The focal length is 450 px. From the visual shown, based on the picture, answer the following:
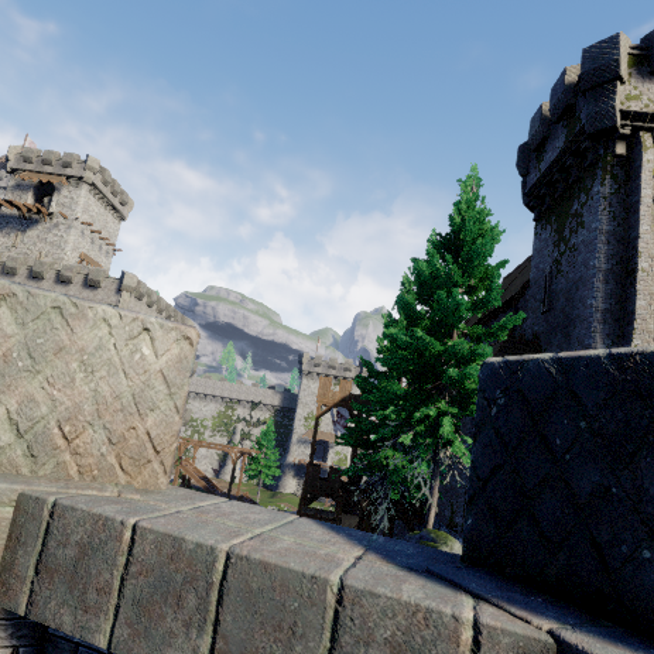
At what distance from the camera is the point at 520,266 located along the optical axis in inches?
1313

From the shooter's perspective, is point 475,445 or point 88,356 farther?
point 88,356

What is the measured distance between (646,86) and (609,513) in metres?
22.5

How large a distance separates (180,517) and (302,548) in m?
0.60

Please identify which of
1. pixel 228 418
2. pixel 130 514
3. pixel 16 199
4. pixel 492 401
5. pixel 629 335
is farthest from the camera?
pixel 228 418

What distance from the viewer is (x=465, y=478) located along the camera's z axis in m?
18.7

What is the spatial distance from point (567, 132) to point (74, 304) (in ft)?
76.7

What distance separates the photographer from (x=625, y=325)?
1705 cm

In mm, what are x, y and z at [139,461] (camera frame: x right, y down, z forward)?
(-1093, 783, 2518)

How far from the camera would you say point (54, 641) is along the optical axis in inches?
77.4

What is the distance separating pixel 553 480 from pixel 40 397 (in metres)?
2.51

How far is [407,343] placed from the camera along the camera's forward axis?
15.2 meters

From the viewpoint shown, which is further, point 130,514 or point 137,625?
point 130,514

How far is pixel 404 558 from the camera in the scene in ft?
6.59

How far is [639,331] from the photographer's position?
1655 centimetres

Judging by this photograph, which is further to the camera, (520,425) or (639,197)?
(639,197)

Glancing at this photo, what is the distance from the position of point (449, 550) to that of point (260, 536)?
44.8 ft

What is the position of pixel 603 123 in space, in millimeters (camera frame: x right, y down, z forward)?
(10555, -7735, 18475)

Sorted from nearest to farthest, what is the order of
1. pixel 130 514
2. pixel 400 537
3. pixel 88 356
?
1. pixel 130 514
2. pixel 88 356
3. pixel 400 537

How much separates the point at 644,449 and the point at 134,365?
8.00 feet

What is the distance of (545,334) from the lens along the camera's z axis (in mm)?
20759

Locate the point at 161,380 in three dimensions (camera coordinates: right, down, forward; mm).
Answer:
(-996, 328, 2638)

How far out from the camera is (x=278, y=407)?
76877mm
